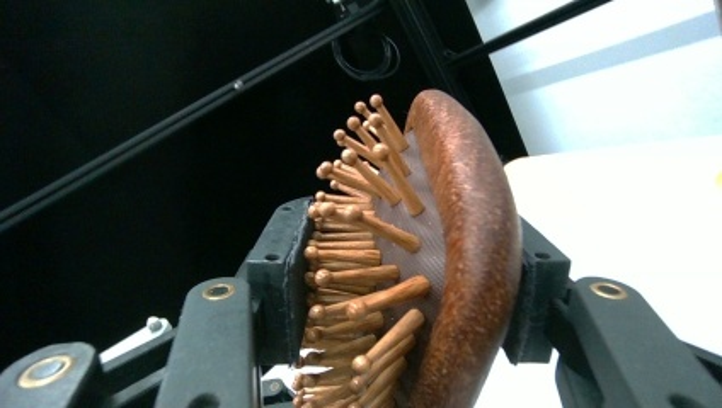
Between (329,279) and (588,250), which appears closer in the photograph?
(329,279)

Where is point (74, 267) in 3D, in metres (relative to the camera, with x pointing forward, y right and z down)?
(1.043, -0.812, 0.183)

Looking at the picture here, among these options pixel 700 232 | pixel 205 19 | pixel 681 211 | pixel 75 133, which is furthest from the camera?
pixel 205 19

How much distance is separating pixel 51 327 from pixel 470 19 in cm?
161.5

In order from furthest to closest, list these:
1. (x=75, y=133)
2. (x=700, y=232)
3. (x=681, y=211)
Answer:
(x=75, y=133) → (x=681, y=211) → (x=700, y=232)

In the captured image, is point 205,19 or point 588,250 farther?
point 205,19

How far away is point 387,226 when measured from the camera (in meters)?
0.084

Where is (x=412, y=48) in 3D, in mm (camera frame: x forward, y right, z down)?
(1427, 204, -601)

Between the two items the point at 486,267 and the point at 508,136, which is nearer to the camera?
the point at 486,267

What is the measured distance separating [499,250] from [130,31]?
4.293ft

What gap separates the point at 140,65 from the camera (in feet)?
3.522

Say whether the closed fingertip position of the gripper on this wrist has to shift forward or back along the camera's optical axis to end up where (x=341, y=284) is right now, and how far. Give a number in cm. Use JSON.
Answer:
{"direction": "back", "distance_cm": 2.7}

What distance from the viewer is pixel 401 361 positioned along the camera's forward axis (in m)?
0.077

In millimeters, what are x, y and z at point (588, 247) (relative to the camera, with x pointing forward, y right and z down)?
(339, 210, 40)

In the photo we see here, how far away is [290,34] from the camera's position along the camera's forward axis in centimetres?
128.3

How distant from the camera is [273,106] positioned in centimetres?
126.6

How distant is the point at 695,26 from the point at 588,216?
1128 mm

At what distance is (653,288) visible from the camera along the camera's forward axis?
27.0 centimetres

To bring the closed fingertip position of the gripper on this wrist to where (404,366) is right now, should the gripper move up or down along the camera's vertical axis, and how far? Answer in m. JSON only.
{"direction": "down", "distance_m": 0.027}

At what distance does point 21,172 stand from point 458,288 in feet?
4.274

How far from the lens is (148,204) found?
3.617ft

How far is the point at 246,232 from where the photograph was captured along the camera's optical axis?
124.3 centimetres

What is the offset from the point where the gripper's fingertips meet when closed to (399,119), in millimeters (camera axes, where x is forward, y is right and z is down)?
(1374, 149, -343)

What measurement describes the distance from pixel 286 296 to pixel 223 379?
1.01 inches

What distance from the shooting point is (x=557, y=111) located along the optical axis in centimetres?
149.5

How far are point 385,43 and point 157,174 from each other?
37.93 inches

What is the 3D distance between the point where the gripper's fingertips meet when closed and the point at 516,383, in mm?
222
